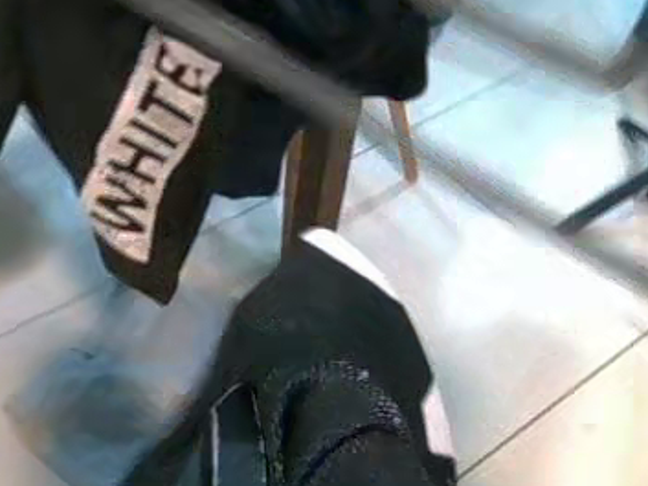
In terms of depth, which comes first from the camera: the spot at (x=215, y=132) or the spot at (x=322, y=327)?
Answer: The spot at (x=322, y=327)
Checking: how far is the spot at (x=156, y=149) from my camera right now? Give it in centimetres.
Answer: 48.7 centimetres
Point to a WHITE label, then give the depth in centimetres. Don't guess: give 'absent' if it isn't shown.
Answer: (x=147, y=145), 48.4 centimetres
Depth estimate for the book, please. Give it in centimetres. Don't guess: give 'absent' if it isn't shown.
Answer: absent
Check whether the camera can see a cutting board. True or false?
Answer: False
